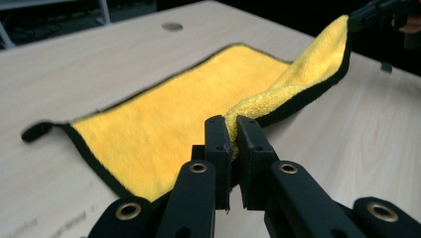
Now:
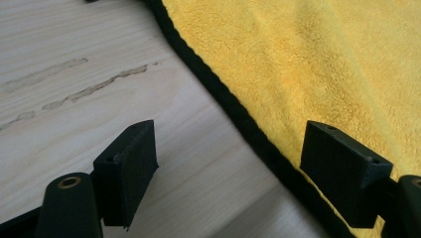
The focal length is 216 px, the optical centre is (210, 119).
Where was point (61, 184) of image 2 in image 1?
on the gripper
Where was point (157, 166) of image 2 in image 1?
out of view
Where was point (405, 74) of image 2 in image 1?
hidden
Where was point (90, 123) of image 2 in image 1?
out of view
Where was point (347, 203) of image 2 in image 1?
on the gripper
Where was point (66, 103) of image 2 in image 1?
out of view
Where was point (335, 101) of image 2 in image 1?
hidden
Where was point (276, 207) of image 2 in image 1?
out of view
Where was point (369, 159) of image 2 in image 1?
on the gripper
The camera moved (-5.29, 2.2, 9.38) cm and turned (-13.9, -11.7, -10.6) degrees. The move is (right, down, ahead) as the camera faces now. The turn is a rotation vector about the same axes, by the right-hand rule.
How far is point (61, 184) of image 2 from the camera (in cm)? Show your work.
In image 1: it moves with the camera, so can't triangulate
Estimated depth ≈ 6.1 cm
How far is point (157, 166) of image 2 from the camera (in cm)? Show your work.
In image 1: out of view, so can't triangulate
Estimated depth ≈ 10.9 cm
